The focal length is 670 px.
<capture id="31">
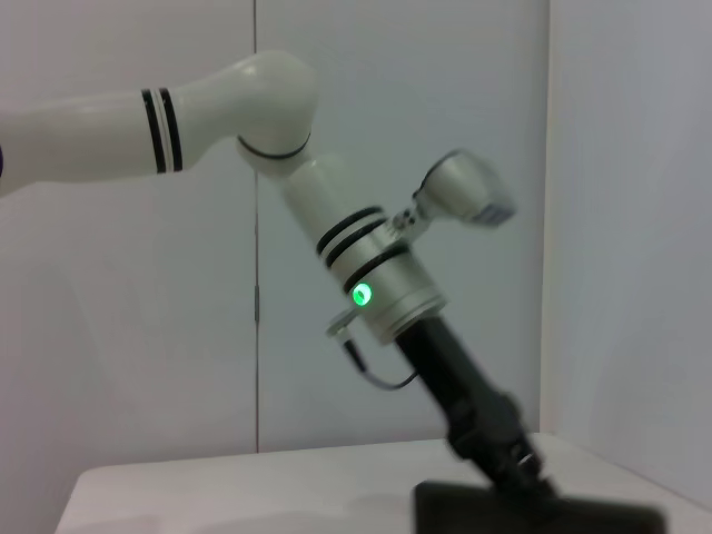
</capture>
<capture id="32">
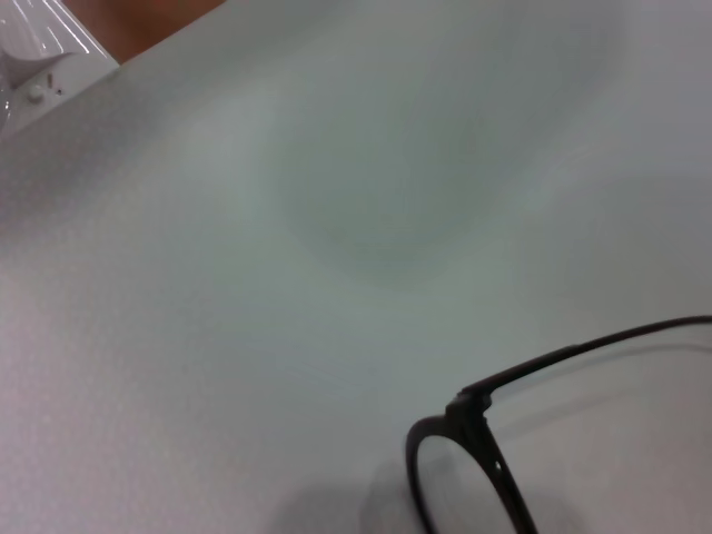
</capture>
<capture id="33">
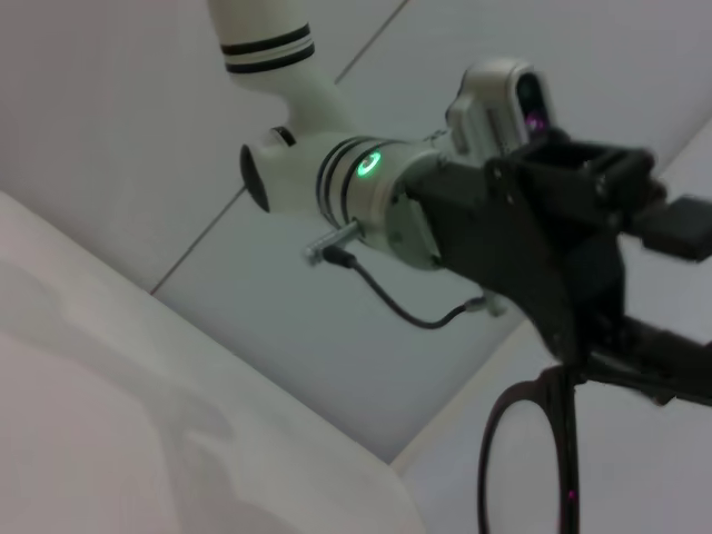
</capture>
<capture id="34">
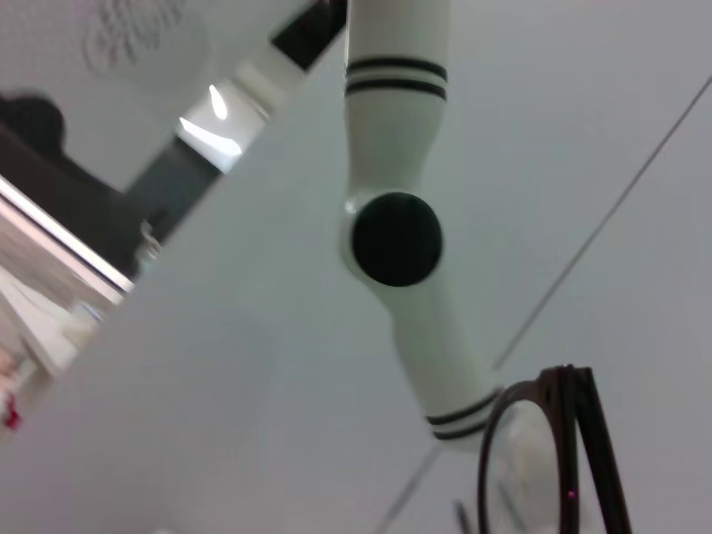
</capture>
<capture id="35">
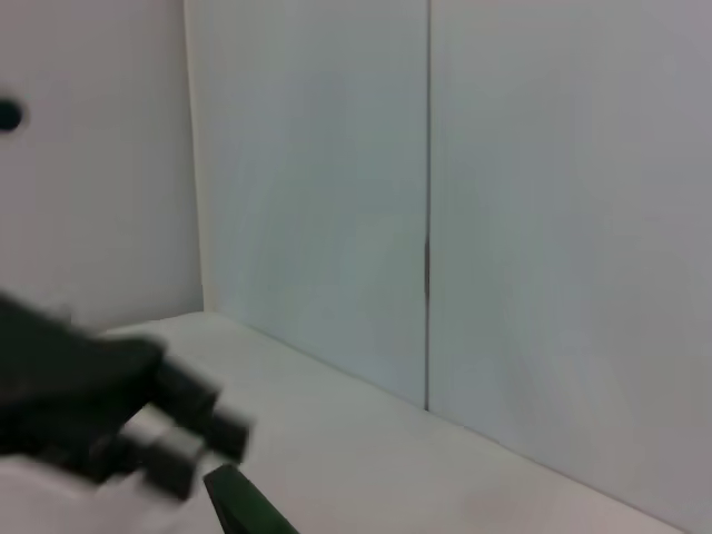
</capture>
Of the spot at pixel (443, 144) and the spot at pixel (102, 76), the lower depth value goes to the spot at pixel (443, 144).
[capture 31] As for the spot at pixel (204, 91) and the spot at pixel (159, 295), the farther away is the spot at pixel (159, 295).
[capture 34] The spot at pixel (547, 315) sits 0.783 meters from the camera.
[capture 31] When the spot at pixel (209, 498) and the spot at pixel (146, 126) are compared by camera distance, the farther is the spot at pixel (209, 498).
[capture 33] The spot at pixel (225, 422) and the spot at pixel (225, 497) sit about 0.116 meters from each other.
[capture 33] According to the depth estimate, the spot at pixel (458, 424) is 0.824 meters from the camera.
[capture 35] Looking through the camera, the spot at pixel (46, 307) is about 0.748 meters away.
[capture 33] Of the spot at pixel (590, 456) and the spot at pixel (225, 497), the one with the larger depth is the spot at pixel (590, 456).
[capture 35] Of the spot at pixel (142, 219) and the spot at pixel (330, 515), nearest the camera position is the spot at pixel (330, 515).
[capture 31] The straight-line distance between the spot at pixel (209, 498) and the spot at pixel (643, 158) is 0.556 meters.
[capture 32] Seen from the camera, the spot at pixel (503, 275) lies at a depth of 0.233 meters.
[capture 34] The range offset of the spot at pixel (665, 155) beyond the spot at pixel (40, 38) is 0.115 meters.
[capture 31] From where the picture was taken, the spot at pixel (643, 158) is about 0.711 meters away.
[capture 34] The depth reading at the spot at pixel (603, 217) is 0.800 meters.
